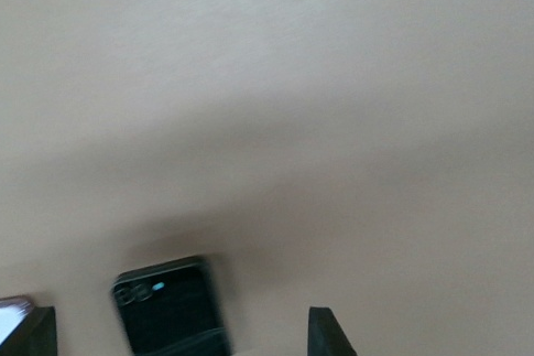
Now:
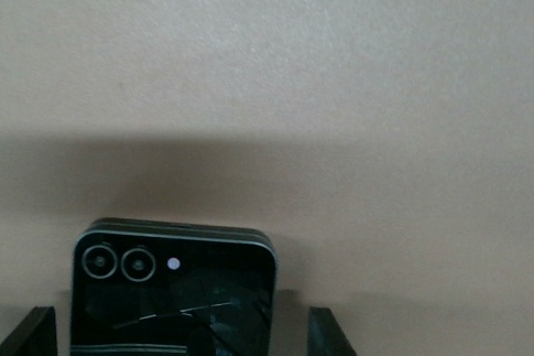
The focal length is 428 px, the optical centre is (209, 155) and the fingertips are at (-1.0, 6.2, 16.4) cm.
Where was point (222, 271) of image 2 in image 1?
[182, 282]
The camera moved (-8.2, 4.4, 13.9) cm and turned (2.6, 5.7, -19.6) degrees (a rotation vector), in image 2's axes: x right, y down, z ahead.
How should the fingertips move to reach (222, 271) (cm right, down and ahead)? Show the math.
In image 1: (182, 282)
Lens distortion: small
With the camera's turn undone = (182, 282) rotated by (-2.6, -5.7, 19.6) degrees = (93, 281)
Disparity in x = 93 - 222 = -129 px
Pixels from centre = 93 - 209 = -116 px
Depth = (focal length × move right - pixels from centre × move ahead) / disparity = (428 × (-8.2) - (-116) × 13.9) / (-129) = (-3509.6 - (-1612.4)) / (-129) = -1897.2 / (-129) = 14.7 cm
Right of the camera = (x - centre x) × depth / focal length = (222 - 209) × 14.7 / 428 = 0.4 cm
Down from the camera = (y - centre y) × depth / focal length = (271 - 155) × 14.7 / 428 = 4.0 cm
Offset = (right, down, depth) - fingertips = (0.4, 4.0, 14.7) - (-1.0, 6.2, 16.4) = (1.4, -2.2, -1.7) cm
Would closing now pinch that exact spot? no
